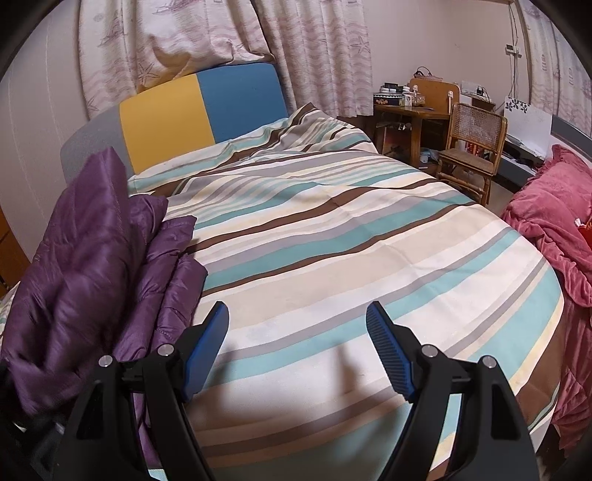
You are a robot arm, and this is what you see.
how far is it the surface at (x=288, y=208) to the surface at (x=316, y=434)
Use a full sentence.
Going straight from the surface at (x=288, y=208) to the surface at (x=316, y=434) covers 27.2 centimetres.
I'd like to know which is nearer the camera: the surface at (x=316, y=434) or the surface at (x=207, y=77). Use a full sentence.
Weighing the surface at (x=316, y=434) against the surface at (x=207, y=77) for camera distance, the nearer is the surface at (x=316, y=434).
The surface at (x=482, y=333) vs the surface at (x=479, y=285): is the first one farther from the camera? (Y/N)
N
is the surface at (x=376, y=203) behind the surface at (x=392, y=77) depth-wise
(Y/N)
N
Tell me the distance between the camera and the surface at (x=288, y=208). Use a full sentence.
In this image, the depth of the surface at (x=288, y=208) is roughly 31.7 centimetres.
